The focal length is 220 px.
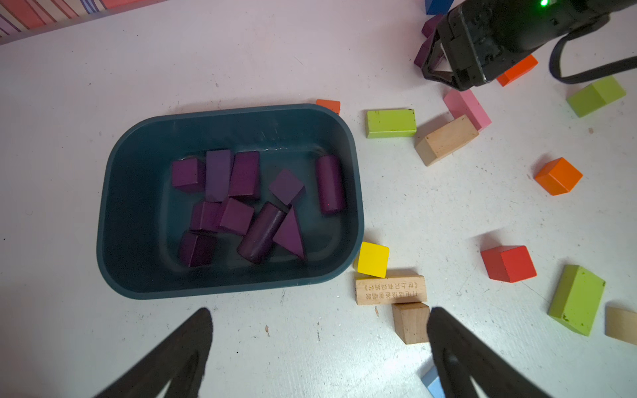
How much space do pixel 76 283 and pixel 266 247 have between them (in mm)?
228

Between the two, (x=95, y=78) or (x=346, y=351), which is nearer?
(x=346, y=351)

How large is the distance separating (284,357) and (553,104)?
1.483ft

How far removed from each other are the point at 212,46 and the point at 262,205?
0.777 ft

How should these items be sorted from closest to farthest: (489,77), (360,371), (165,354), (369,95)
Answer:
(165,354), (489,77), (360,371), (369,95)

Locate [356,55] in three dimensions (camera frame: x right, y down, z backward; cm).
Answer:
(5.3, -18.7, -32.0)

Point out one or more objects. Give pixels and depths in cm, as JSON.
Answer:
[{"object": "table", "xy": [241, 51], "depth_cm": 32.3}, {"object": "printed wooden block", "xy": [389, 289], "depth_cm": 23.7}, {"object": "plain wooden block", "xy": [410, 325], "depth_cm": 21.6}, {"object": "storage bin", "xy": [103, 207], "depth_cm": 20.6}, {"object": "yellow cube", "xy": [372, 259], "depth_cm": 22.9}]

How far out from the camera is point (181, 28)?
1.090 feet

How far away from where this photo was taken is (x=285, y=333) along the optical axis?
242 mm

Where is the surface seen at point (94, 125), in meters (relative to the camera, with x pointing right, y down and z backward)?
(-0.302, -0.087, -0.298)

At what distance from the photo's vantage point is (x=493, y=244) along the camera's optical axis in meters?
0.260

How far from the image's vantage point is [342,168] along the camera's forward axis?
10.07 inches

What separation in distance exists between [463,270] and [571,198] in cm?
16.2

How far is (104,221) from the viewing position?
0.204 m

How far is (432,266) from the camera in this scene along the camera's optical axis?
25.6cm

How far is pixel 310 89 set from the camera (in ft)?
1.011

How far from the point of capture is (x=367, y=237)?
0.263m

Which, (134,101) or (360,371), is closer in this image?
(360,371)
